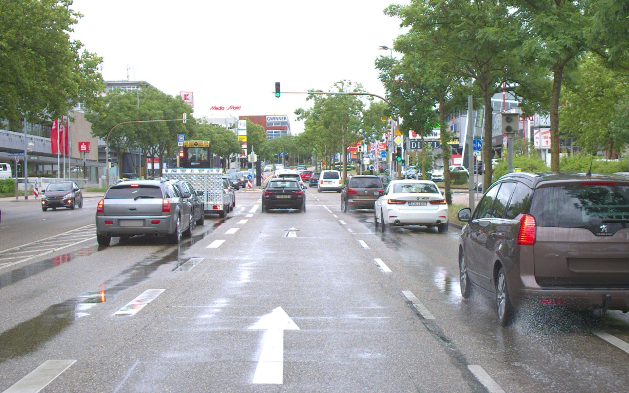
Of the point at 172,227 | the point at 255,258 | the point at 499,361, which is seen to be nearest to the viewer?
the point at 499,361

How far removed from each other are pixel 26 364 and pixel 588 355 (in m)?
4.76

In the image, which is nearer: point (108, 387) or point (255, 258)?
point (108, 387)

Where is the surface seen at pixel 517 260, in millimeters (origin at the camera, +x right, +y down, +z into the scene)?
(2010, 666, 11028)

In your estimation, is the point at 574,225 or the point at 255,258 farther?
the point at 255,258

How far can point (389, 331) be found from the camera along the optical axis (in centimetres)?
1133

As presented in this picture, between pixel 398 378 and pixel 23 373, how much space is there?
9.62 feet

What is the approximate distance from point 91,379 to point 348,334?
339cm

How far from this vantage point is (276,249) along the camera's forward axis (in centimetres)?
2358

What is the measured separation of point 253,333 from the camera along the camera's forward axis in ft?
36.5

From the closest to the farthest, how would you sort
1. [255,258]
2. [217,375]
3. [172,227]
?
[217,375] → [255,258] → [172,227]

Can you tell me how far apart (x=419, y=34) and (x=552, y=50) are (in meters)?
8.31

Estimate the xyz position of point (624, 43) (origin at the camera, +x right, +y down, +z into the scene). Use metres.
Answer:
(4.76, -2.26, 17.12)

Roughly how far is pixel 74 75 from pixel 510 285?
33367 mm

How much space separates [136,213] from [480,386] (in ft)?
56.3

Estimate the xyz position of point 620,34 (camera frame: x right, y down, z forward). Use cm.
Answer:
(455, -232, 1657)

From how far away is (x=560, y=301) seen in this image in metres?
10.6

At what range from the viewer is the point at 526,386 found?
857cm

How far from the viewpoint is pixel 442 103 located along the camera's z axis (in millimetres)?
49468

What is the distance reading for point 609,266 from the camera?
10.6 meters

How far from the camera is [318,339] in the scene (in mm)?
10783

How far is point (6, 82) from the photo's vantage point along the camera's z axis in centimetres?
4199

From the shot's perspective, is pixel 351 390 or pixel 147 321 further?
pixel 147 321
